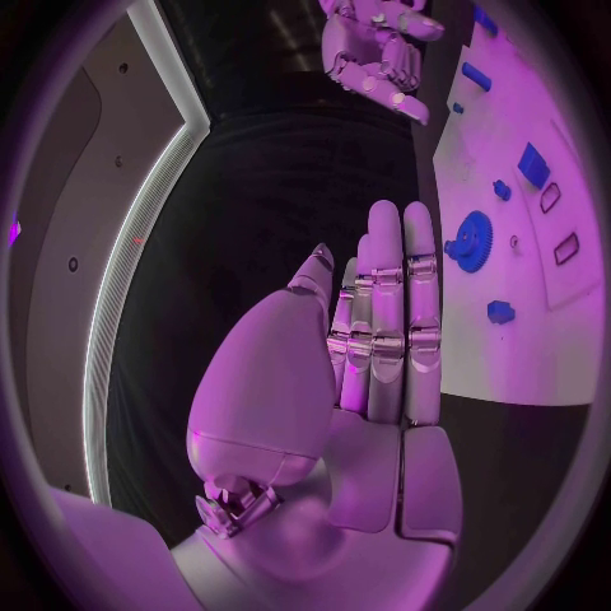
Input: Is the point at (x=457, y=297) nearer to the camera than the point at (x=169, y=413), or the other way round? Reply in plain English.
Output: the point at (x=457, y=297)
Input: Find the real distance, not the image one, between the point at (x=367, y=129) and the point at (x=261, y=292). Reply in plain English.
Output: Just about 972 mm.
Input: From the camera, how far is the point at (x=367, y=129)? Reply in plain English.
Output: 780 mm from the camera.
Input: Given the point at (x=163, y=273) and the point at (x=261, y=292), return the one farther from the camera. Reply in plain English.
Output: That would be the point at (x=163, y=273).
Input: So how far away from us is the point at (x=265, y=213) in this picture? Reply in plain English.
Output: 699 mm from the camera.
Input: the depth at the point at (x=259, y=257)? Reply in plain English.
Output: Close to 645 mm.
